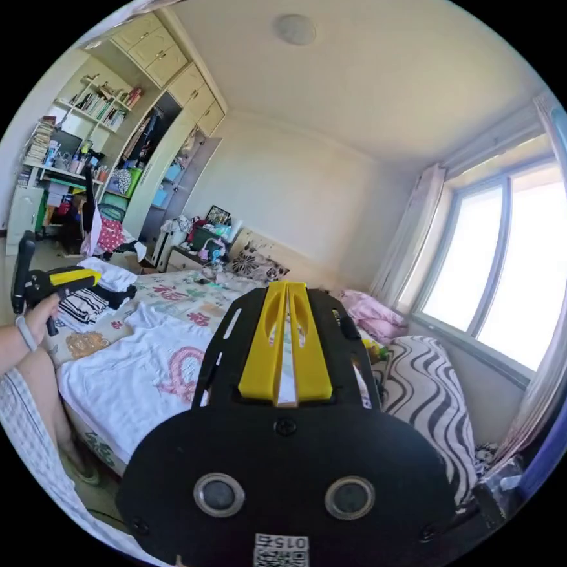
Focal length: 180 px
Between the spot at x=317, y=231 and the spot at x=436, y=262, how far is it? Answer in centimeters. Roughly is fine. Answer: 148 centimeters
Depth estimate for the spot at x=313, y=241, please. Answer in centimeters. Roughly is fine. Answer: 230 centimeters
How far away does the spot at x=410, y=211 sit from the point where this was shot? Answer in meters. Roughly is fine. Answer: 1.95 meters
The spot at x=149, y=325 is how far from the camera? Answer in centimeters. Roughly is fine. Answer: 65 centimeters
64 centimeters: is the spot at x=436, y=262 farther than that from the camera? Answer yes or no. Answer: yes
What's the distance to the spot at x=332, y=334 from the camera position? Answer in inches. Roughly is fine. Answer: 3 inches
